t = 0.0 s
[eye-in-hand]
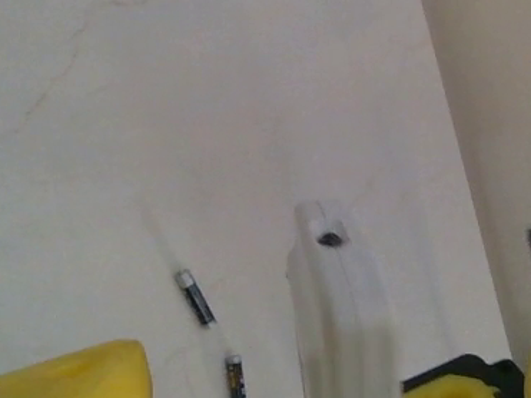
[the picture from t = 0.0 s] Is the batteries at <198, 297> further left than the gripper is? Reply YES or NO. YES.
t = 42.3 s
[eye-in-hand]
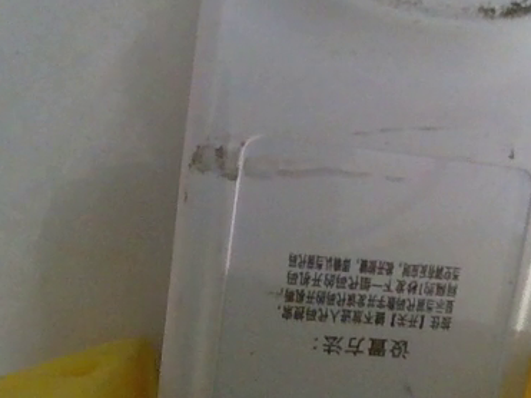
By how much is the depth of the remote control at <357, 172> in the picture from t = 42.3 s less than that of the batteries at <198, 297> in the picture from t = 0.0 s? 0.306 m.
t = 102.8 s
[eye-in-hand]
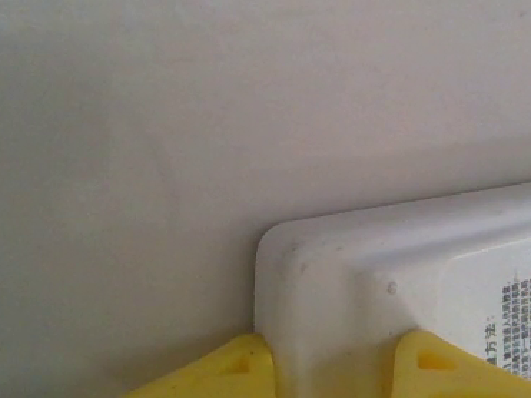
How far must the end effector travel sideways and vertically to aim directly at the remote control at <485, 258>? 0.026 m right, 0.014 m up.
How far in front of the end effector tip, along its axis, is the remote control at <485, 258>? 0.012 m.
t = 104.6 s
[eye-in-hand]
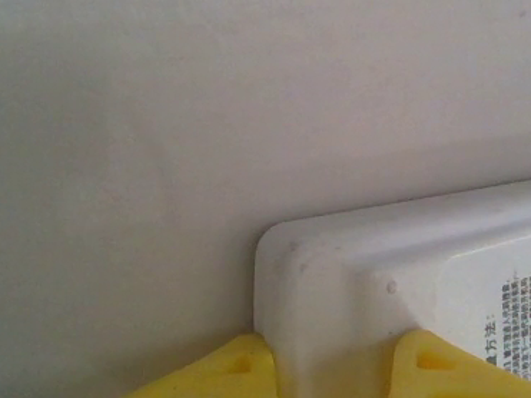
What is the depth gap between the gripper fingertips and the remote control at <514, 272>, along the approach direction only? 0.014 m.
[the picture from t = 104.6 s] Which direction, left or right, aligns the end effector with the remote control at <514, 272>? Right.
